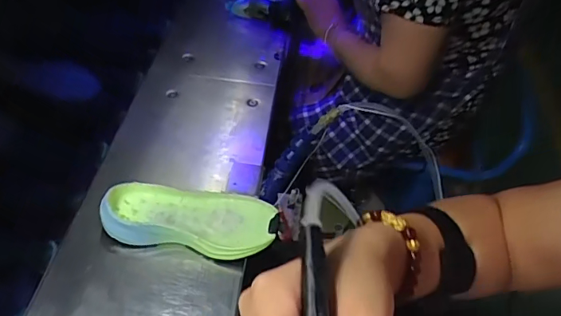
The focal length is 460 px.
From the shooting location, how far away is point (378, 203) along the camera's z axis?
1.268 metres

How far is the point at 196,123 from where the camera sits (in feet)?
2.494

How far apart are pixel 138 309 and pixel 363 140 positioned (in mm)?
563

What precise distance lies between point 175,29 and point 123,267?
542 millimetres

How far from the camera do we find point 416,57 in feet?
2.431

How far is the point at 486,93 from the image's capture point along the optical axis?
0.838m

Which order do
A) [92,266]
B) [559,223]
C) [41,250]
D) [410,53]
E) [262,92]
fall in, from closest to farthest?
1. [559,223]
2. [92,266]
3. [41,250]
4. [410,53]
5. [262,92]

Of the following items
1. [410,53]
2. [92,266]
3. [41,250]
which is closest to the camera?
[92,266]

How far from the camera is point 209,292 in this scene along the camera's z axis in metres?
0.554

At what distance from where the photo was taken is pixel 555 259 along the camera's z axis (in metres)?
0.300

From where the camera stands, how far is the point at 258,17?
3.184 feet

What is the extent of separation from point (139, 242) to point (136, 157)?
0.163 meters

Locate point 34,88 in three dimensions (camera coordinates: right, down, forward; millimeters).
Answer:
(-434, -123, 807)

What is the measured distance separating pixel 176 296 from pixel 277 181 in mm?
188

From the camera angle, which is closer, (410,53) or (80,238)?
(80,238)

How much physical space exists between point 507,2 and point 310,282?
2.140ft

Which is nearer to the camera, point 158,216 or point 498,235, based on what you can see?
point 498,235

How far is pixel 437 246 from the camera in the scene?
305 millimetres

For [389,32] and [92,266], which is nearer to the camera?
[92,266]

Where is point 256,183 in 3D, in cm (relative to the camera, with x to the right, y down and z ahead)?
(-3.5, 3.8, 67.3)

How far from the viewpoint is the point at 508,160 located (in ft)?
3.036

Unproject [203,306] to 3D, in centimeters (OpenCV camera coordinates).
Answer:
(-9.1, 17.6, 54.1)

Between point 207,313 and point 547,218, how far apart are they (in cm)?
37.7
